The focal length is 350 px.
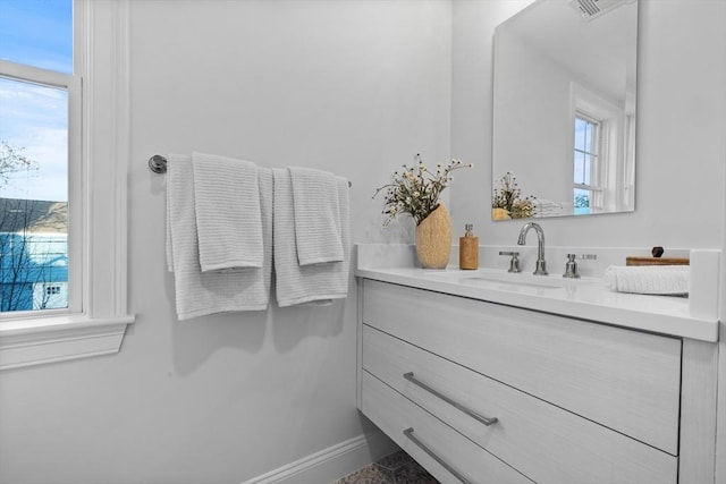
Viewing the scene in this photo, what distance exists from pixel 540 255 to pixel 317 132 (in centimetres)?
96

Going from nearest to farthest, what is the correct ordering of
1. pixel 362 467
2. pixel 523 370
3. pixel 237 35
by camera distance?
pixel 523 370 < pixel 237 35 < pixel 362 467

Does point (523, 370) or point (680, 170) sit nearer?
point (523, 370)

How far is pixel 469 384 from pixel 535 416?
193 mm

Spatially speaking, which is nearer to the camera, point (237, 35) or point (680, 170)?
point (680, 170)

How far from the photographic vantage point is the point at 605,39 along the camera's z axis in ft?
3.81

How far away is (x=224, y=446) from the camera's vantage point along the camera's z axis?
47.2 inches

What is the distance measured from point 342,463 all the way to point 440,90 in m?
1.75

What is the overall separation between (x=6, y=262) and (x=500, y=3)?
6.56 ft

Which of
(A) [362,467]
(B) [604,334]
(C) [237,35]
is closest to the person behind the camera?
(B) [604,334]

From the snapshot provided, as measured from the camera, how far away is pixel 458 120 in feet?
5.63

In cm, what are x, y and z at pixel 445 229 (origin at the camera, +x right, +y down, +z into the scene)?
(34, -5, 145)

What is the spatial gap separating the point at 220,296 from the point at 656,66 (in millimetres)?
1481

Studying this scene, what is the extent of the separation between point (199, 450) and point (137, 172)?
0.92 m

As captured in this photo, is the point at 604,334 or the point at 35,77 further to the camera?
the point at 35,77

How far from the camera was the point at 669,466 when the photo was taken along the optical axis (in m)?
0.56

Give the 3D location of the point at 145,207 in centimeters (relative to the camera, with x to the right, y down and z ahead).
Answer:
(-66, -10, 106)

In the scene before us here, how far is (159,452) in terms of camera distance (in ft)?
3.58

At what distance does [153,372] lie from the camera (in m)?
1.08

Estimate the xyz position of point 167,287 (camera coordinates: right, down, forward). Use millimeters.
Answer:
(-612, 142, 1090)

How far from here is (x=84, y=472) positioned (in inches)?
38.7

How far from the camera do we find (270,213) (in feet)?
3.79

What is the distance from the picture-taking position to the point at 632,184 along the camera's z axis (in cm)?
109
